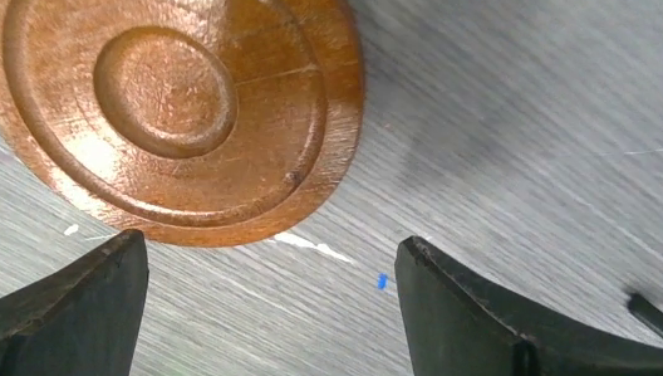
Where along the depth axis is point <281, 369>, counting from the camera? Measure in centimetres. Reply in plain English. The camera is separated from point <281, 369> by 23.5 centimetres.
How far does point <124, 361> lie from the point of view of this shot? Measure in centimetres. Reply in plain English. In camera coordinates, point <124, 361> has a depth of 12.6 centimetres.
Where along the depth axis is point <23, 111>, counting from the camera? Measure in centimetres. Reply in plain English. Relative to the camera, point <23, 111> sits at a depth of 15.0 centimetres.
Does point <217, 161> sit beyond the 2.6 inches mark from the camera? yep
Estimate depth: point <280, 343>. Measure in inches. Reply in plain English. The distance between the lens and point <280, 343> is 8.8 inches.
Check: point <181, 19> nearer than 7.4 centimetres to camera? nope
